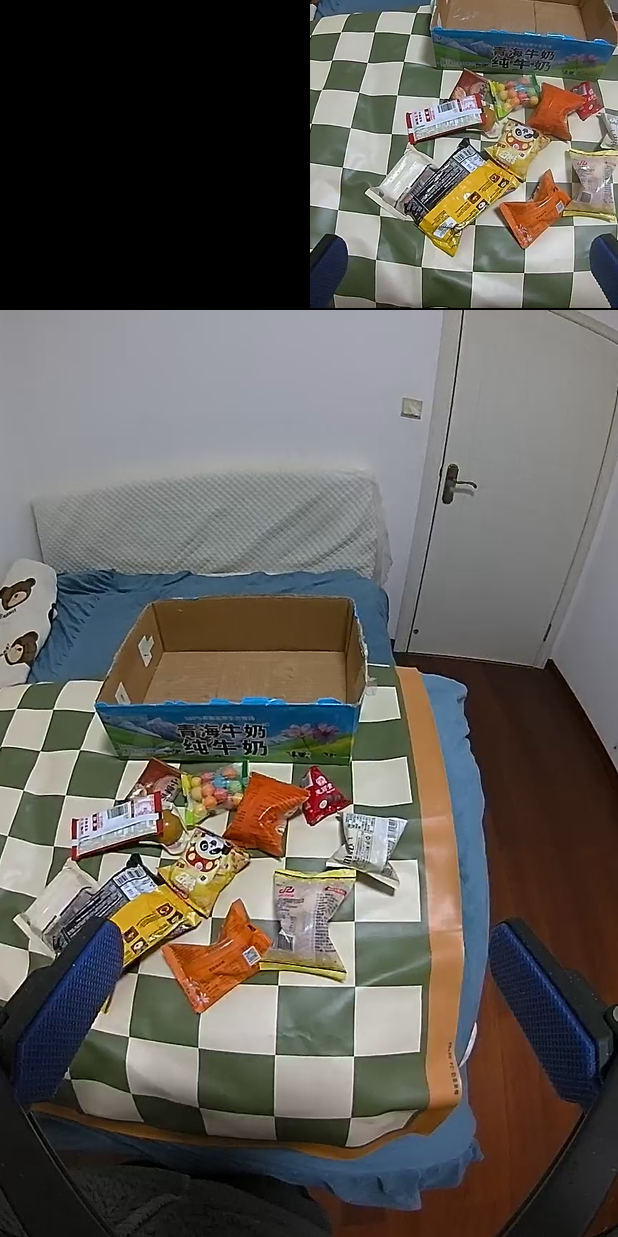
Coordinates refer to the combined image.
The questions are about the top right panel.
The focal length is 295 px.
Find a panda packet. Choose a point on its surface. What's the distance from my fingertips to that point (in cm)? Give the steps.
Where the fingertips would meet: pixel (468, 226), depth ≈ 13.1 cm
Panda packet: pixel (519, 146), depth ≈ 46.0 cm
Forward = object depth - fingertip depth = 46.0 - 13.1 = 32.9 cm
Right of the fingertips ≈ 8.0 cm
Down from the fingertips ≈ -4.0 cm
Distance = sqrt(forward^2 + right^2 + down^2) = sqrt(32.9^2 + 8.0^2 + (-4.0)^2) = 34.1 cm
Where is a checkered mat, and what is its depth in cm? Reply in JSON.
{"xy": [332, 93], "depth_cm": 50.7}
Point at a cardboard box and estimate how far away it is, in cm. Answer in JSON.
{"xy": [523, 16], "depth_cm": 56.1}
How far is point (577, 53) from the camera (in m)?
0.45
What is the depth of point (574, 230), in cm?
42.5
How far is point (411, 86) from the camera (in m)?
0.51
